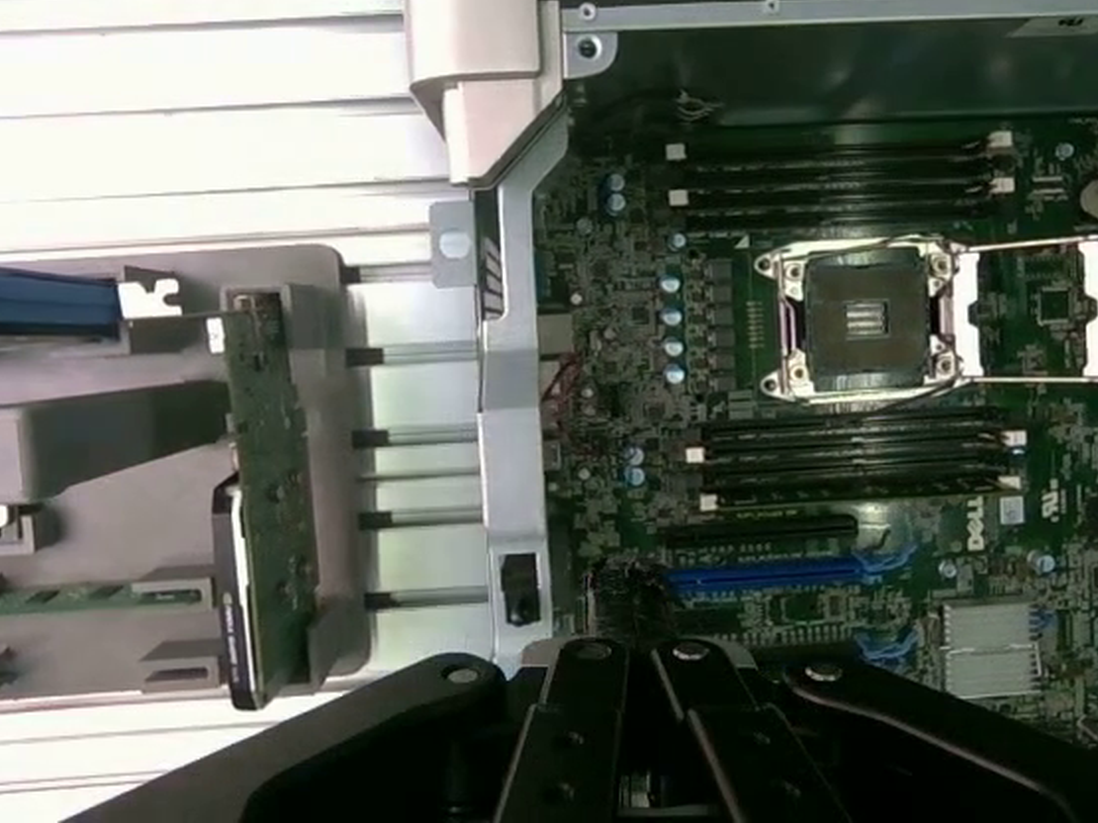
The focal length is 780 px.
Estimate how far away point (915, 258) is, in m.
0.359
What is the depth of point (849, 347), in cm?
36.0
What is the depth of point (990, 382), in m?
0.363
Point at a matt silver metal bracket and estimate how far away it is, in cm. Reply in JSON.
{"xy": [483, 40], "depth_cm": 20.6}
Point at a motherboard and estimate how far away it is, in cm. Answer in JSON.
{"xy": [847, 368], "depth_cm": 36.1}
